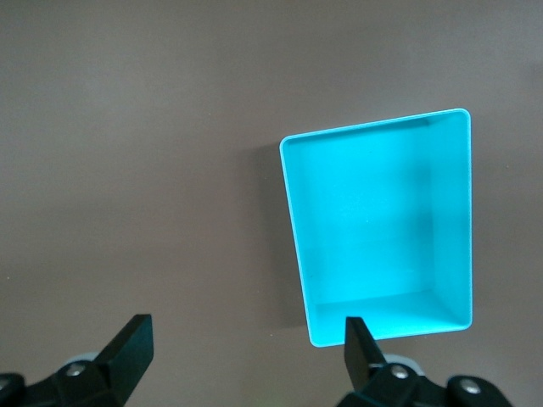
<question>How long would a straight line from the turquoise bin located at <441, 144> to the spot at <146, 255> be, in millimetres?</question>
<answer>Around 514 mm</answer>
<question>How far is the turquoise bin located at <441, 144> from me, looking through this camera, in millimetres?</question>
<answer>Around 484 mm</answer>
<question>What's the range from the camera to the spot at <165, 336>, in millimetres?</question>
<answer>Around 615 mm</answer>
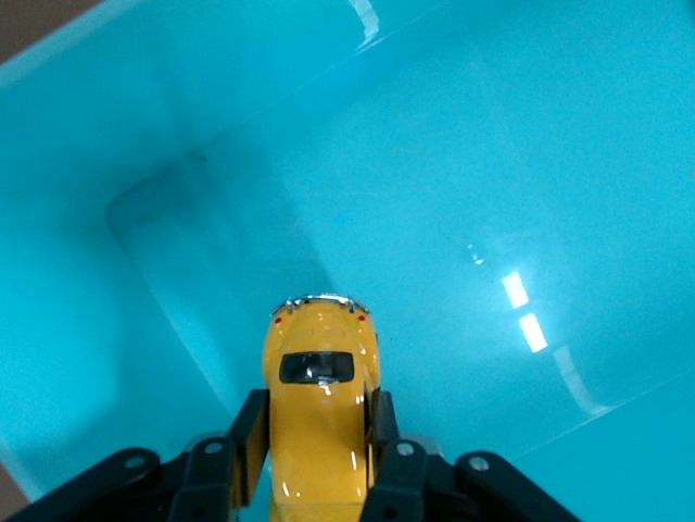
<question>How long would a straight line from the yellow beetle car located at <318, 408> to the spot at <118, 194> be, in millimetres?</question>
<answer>Around 141 mm</answer>
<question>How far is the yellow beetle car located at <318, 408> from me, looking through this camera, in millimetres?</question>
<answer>Around 146 mm</answer>
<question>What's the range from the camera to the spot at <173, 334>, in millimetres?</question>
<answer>Around 209 mm</answer>
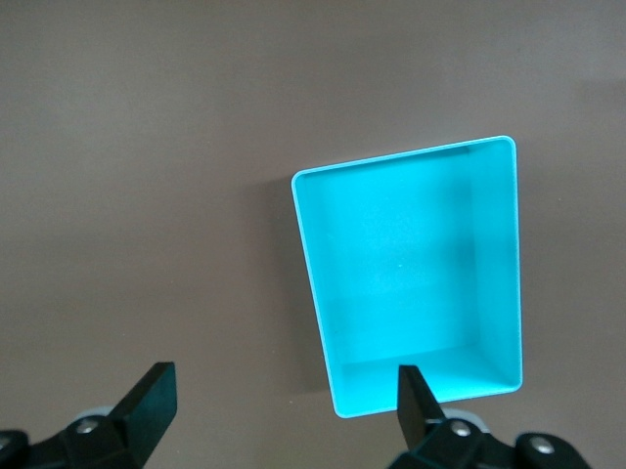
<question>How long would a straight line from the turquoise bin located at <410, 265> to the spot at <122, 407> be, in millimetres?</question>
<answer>Around 462 mm</answer>
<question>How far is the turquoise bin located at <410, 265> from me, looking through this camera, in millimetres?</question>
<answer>Around 535 mm</answer>
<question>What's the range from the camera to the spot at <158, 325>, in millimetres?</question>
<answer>Around 553 mm</answer>
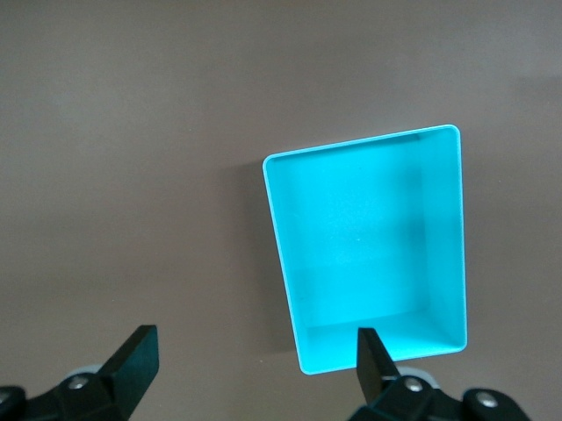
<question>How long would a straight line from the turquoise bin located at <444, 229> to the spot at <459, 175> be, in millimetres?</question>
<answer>Around 91 mm</answer>
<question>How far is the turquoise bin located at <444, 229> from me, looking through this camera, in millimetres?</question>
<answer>Around 482 mm</answer>
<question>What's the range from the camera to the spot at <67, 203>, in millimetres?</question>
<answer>Around 523 mm</answer>
